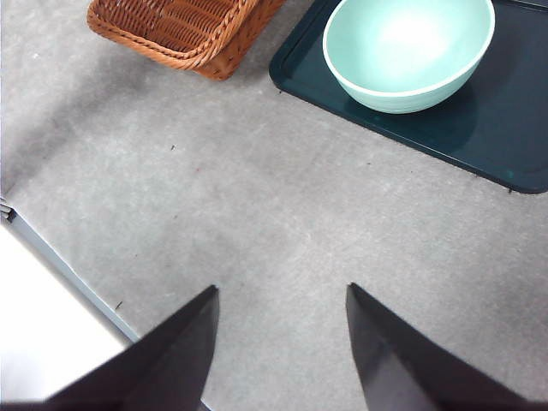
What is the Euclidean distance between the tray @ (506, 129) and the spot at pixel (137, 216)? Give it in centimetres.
32.4 centimeters
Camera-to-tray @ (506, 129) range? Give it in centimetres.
29.0 centimeters
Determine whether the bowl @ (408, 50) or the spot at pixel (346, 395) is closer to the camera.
the spot at pixel (346, 395)
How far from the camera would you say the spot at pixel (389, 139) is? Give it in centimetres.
32.1 centimeters
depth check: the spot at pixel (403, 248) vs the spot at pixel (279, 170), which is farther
the spot at pixel (279, 170)
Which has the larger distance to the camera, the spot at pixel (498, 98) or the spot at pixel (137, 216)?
the spot at pixel (137, 216)
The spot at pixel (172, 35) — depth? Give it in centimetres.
44.1 centimeters
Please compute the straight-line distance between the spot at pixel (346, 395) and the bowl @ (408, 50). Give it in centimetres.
28.3 centimeters
